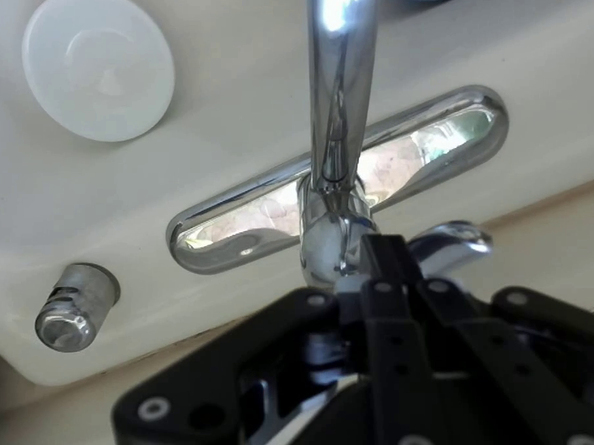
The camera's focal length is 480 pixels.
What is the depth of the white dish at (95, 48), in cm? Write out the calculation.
True span ≈ 13.4 cm
Edge pixels: (48, 114), (147, 15)
Apparent span = √((147 − 48)² + (114 − 15)²) = 140 px
Depth = focal length × true span / apparent span = 480 × 13.4 / 140 = 45.9 cm
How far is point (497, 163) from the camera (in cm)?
33.2
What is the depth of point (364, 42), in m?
0.192
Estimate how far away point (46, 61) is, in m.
0.443
